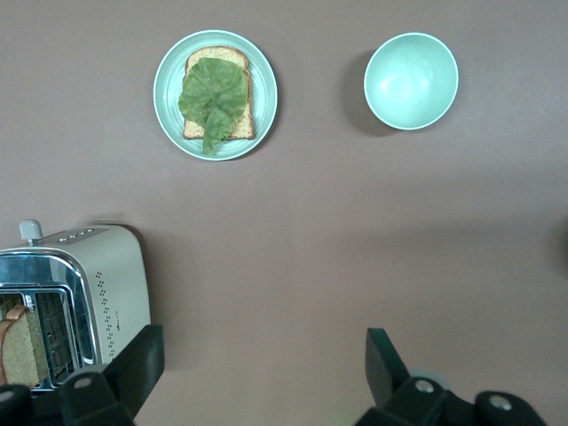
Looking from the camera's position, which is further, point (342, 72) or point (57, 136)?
point (57, 136)

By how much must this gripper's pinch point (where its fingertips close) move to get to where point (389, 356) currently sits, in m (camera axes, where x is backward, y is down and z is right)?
(0.040, -0.012, 0.047)

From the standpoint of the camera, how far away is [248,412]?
664mm

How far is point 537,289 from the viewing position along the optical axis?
0.593 meters

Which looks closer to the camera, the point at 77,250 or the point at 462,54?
the point at 77,250

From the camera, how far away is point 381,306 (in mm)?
613

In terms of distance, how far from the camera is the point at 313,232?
23.44 inches

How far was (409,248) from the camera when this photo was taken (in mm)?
591

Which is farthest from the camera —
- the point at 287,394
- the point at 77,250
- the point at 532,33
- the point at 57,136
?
the point at 287,394

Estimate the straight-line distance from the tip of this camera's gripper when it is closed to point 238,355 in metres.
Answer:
0.526

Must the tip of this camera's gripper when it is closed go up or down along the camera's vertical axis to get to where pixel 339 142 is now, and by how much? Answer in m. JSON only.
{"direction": "up", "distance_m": 0.185}

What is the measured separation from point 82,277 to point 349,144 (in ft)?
1.435

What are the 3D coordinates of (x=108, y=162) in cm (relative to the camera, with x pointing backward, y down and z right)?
(-59.1, -9.3, -30.8)

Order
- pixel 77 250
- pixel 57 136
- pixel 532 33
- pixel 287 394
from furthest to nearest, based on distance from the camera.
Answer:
pixel 287 394, pixel 57 136, pixel 532 33, pixel 77 250

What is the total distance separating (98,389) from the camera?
0.102 meters

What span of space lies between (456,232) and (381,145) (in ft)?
0.644

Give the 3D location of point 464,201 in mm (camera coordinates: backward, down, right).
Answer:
(-573, -27, 298)

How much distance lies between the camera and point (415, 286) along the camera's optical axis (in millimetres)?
603

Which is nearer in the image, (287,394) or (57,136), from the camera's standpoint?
(57,136)

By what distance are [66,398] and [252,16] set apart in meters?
0.574

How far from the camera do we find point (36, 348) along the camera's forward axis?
1.526 ft

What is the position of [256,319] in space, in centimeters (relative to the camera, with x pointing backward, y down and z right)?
(-63.0, 18.7, -5.5)

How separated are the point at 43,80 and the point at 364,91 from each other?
53.4cm

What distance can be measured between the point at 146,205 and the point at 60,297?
0.198 m

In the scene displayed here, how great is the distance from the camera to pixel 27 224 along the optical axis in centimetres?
48.3

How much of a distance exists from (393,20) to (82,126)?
21.17 inches

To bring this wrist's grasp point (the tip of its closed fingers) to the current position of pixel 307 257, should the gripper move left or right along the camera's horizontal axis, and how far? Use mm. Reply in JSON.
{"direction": "right", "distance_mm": 47}
